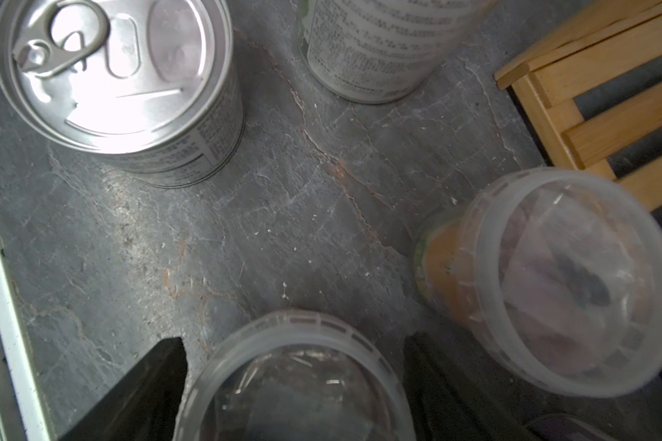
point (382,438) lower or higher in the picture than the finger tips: Lower
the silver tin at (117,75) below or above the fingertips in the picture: Above
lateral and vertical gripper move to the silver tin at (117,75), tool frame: Left by 6 centimeters, up by 8 centimeters
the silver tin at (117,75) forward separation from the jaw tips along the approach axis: 4 centimeters
